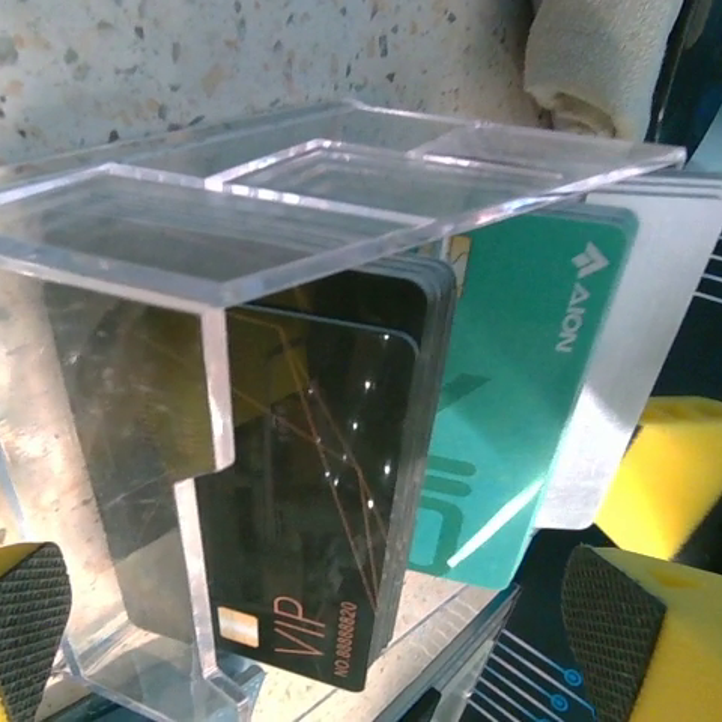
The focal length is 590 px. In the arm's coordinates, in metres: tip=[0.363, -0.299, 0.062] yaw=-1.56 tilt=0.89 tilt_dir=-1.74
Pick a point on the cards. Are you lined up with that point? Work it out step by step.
Cards: at (488, 421)
Spot straight below the gripper: (281, 551)
Gap right in the image ≈ 0.039 m
Gap up in the image ≈ 0.011 m
Image right, in the arm's axes = (cos(yaw), sin(yaw)) = (cos(-1.56), sin(-1.56)) = (0.011, -1.000)
Image up, in the arm's axes = (-sin(yaw), cos(yaw)) = (1.000, 0.011)
Move = gap right * image right + gap up * image up = 0.039 * (0.011, -1.000) + 0.011 * (1.000, 0.011) = (0.011, -0.039) m
New position = tip + move = (0.363, -0.299) + (0.011, -0.039) = (0.374, -0.338) m
Distance to move = sqrt(0.011^2 + (-0.039)^2) = 0.041 m
Lined up (within 0.02 m)? 0.041 >= 0.02, so no
